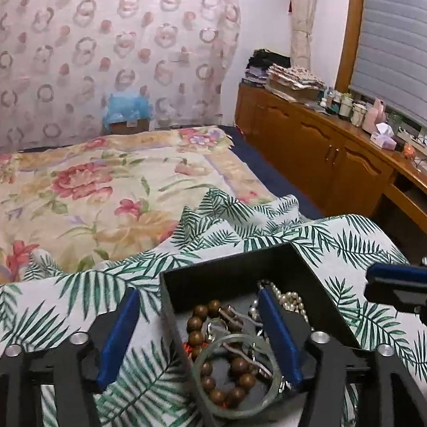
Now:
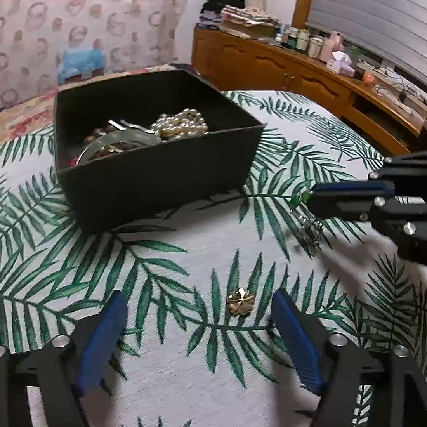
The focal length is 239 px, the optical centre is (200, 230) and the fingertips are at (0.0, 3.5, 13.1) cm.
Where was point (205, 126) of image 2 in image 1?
[306, 316]
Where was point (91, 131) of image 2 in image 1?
[194, 307]
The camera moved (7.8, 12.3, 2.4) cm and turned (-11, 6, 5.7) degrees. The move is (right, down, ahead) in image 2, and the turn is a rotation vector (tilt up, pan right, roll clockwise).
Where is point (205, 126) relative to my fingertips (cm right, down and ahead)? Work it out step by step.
Same point in image 1: (306, 316)
Lens distortion: too large to triangulate
Estimated depth ≈ 19.1 cm
Right of the camera ≈ 0.4 cm
Down from the camera ≈ -8.9 cm
From the fingertips = (right, down, depth) − fingertips = (0.4, -8.9, 19.1) − (0.0, 3.5, 13.1) = (0.4, -12.4, 6.0) cm
Between the fingers? no
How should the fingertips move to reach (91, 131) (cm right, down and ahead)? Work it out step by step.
Same point in image 1: (194, 307)
Lens distortion: too large to triangulate
Estimated depth ≈ 19.7 cm
Right of the camera ≈ -10.3 cm
Down from the camera ≈ -9.5 cm
From the fingertips = (right, down, depth) − fingertips = (-10.3, -9.5, 19.7) − (0.0, 3.5, 13.1) = (-10.3, -13.0, 6.6) cm
Between the fingers? no
